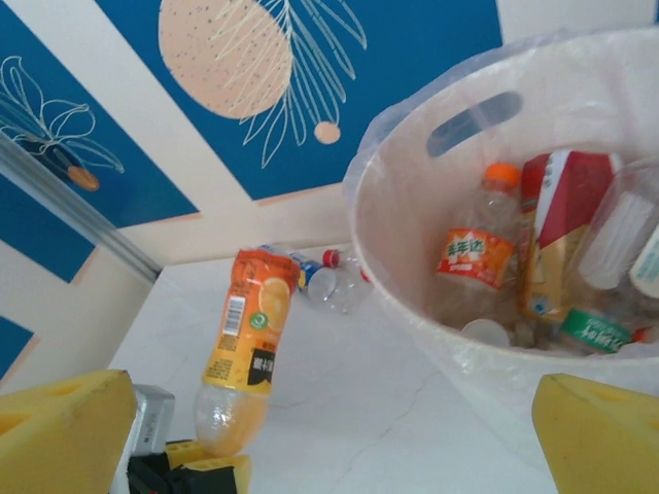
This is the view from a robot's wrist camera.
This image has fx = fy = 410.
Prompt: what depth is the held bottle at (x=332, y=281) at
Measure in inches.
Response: Around 23.6 inches.

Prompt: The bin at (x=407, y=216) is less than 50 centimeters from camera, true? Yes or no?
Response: Yes.

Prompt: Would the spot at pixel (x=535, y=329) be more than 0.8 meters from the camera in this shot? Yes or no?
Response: No.

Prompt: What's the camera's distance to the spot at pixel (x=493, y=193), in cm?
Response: Around 36.0 centimeters.

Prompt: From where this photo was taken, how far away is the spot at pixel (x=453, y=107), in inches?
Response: Around 13.4 inches.

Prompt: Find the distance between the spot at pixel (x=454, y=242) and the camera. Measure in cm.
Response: Around 35.6 centimeters.

